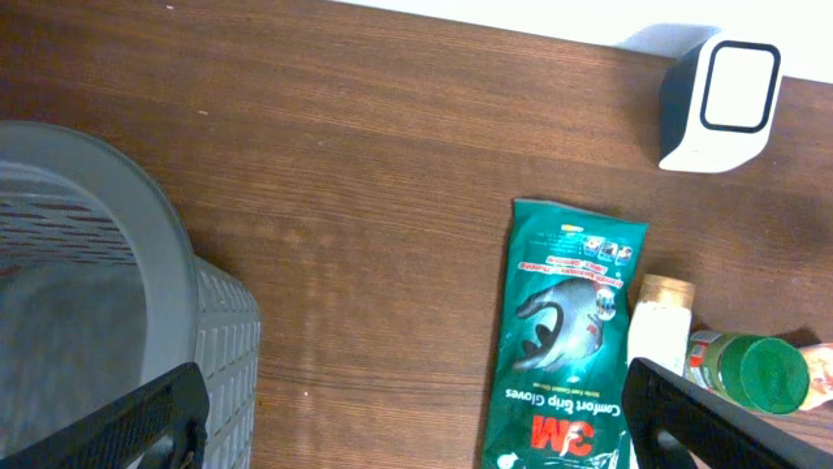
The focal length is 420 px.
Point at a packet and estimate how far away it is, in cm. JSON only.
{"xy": [556, 427], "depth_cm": 40.4}
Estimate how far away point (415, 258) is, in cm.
44.3
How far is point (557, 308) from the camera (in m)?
0.426
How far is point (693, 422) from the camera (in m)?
0.073
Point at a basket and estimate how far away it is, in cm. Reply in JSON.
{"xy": [120, 308], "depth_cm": 39.7}
